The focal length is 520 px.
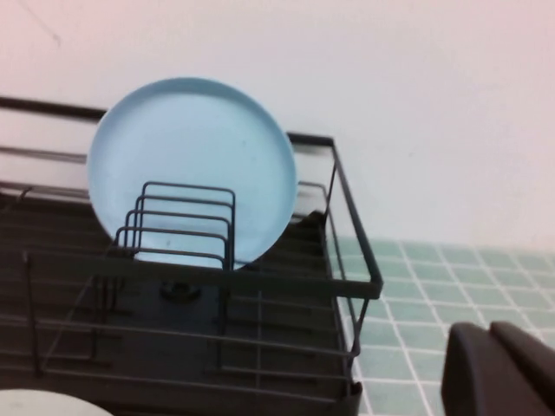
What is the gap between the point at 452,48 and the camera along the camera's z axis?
0.506m

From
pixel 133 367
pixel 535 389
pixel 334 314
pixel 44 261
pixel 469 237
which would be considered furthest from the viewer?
pixel 469 237

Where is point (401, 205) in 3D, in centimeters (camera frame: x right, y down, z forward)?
(14.7, -0.9, 58.6)

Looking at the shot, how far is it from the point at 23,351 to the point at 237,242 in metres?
0.189

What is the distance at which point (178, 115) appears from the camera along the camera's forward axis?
1.491 feet

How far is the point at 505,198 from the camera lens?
582mm

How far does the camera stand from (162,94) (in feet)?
1.469

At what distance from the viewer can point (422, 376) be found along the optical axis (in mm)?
418

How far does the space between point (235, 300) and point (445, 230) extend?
27.3 centimetres

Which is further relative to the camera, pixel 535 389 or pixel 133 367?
pixel 133 367

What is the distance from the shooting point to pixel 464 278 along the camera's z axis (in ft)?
1.802

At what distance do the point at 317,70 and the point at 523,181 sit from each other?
10.11 inches

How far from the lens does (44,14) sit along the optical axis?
1.624 feet

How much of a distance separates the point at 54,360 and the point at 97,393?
47 mm

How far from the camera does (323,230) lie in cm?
56.4

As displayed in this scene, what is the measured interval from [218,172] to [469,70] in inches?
10.47

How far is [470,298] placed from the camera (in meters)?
0.519

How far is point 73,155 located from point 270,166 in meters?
0.240

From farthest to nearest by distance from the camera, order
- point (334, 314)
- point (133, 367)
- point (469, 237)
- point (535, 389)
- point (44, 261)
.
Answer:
point (469, 237), point (334, 314), point (133, 367), point (44, 261), point (535, 389)

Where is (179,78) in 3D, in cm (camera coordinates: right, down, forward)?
(-7.6, -11.4, 43.9)

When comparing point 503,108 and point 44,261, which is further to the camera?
point 503,108

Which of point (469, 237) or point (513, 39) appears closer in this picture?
point (513, 39)

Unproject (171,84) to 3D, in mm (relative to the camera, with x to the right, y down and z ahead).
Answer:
(-84, -109, 442)
